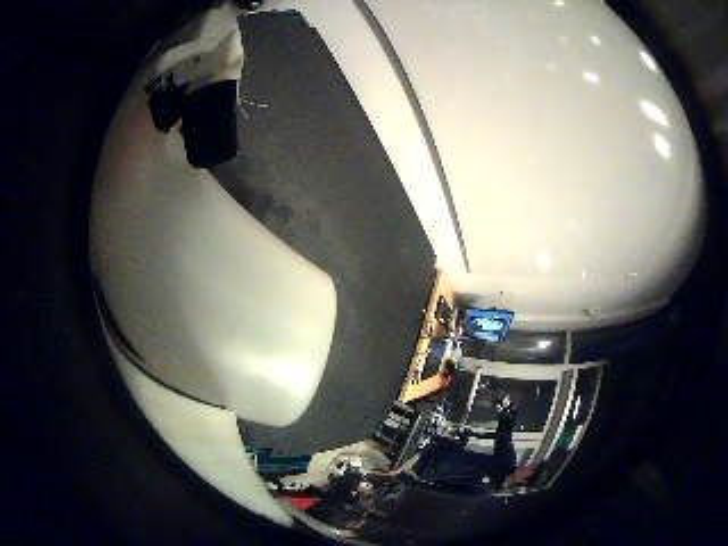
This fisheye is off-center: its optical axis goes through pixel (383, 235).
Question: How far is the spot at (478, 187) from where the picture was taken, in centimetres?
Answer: 54.7 cm

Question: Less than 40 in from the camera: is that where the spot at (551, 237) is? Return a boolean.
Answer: true

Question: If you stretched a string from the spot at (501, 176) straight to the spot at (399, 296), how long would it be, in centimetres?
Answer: 52.6 cm

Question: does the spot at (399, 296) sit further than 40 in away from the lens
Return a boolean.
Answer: false

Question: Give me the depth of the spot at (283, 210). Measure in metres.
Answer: 0.272 m

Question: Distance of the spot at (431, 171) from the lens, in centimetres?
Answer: 56.7 cm

